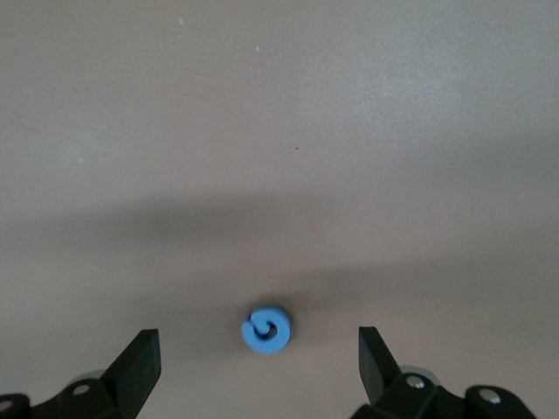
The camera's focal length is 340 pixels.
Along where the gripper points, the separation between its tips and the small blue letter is 60 millimetres.
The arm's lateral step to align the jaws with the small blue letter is 1 millimetre right.
